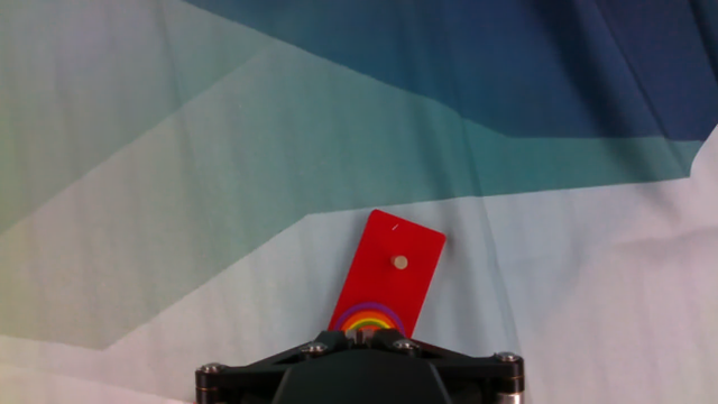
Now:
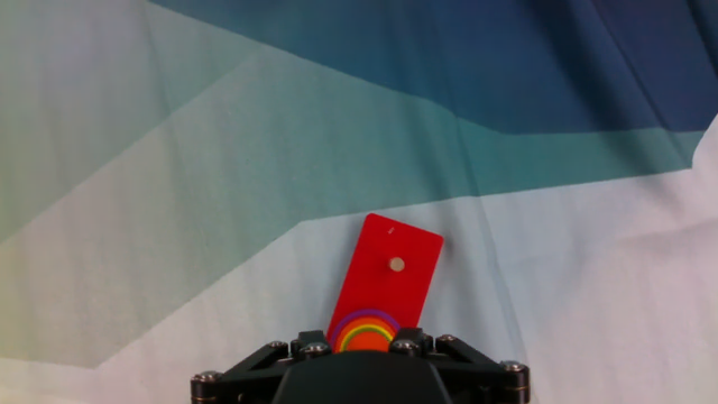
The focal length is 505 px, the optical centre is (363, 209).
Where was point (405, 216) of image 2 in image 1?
[409, 213]
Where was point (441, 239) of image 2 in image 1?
[443, 237]
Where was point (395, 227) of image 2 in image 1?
[399, 224]
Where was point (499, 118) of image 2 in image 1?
[504, 121]
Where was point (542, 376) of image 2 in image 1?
[535, 373]
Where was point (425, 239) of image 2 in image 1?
[428, 237]
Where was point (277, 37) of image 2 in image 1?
[289, 33]
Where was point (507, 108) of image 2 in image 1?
[513, 111]
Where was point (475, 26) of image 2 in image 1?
[484, 29]
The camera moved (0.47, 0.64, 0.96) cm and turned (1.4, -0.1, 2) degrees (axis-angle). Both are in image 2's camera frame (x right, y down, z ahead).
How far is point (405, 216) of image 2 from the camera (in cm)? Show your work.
Match in image 1: (409, 213)
Lens distortion: small
With the camera's turn undone = (409, 213) rotated by (-1.4, 0.1, -2) degrees = (410, 224)
Parallax in y = 224 - 216 = 8 px, too small to triangulate
Estimated depth ≈ 37.8 cm
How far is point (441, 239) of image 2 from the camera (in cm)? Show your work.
Match in image 1: (443, 237)
Lens distortion: small
With the camera's turn undone = (443, 237) rotated by (-1.4, 0.1, -2) degrees = (445, 247)
Parallax in y = 247 - 239 = 8 px, too small to triangulate
Estimated depth ≈ 36.5 cm
